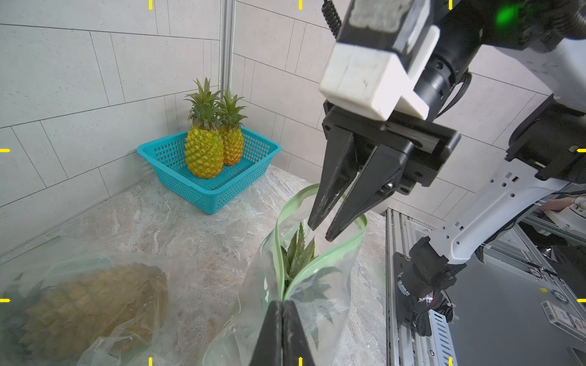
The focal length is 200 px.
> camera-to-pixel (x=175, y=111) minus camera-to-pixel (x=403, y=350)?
21.0 centimeters more distance.
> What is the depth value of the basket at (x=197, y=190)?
It's about 45.7 centimeters away.
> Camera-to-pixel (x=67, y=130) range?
Depth: 40.3 centimeters.
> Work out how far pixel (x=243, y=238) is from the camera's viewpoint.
It's 50.7 centimeters away.
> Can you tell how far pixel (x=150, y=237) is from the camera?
Pixel (x=150, y=237) sits about 45.2 centimeters away.
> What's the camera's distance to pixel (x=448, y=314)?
It's roughly 47.0 centimeters from the lens.
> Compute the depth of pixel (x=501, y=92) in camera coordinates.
About 51.4 centimeters from the camera.
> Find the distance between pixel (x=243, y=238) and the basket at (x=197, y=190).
15.4 centimeters or so.
